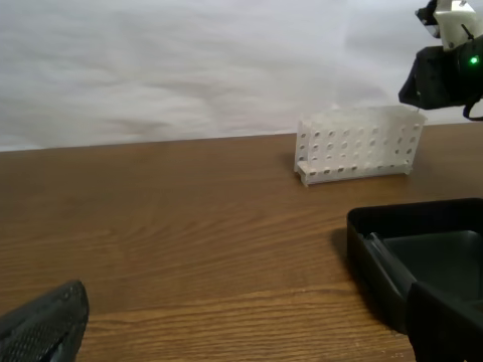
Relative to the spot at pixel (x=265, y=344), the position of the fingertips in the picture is higher.
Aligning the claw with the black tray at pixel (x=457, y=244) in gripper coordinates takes 0.227 metres right and 0.153 metres down.
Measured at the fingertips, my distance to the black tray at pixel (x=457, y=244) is 0.365 metres.
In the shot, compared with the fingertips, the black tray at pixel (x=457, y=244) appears higher.
